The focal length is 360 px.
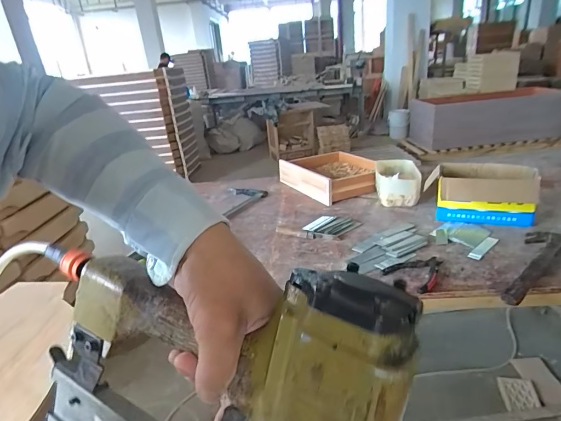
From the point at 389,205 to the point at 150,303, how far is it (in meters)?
1.04

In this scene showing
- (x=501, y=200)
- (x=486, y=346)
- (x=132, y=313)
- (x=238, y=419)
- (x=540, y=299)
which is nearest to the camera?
(x=238, y=419)

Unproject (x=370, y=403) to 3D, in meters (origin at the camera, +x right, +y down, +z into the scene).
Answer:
(0.044, 0.095, 0.176)

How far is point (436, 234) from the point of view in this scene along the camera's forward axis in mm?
991

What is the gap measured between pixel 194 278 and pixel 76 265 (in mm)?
158

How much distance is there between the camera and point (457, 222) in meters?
1.06

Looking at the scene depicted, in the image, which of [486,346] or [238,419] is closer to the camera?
[238,419]

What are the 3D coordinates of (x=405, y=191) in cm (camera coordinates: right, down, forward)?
(39.8, -6.2, 114.2)

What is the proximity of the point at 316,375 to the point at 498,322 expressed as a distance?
1789 millimetres

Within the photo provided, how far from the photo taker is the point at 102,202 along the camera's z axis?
0.28 meters

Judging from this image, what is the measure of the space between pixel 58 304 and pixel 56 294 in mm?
65

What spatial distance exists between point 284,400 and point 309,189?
1.20 m

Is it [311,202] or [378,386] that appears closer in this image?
[378,386]

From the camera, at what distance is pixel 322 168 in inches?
63.87

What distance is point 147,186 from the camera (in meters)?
0.27

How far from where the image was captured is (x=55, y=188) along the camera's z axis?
29.8 centimetres

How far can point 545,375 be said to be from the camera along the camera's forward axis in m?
1.41

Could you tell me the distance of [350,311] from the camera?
0.18 meters

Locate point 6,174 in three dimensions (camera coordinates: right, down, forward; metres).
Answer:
(-0.208, -0.027, 0.271)

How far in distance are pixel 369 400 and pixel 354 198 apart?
1.14 metres

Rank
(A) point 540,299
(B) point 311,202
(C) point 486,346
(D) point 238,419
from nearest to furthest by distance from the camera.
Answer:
(D) point 238,419, (A) point 540,299, (B) point 311,202, (C) point 486,346

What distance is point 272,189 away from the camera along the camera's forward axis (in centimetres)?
147.1
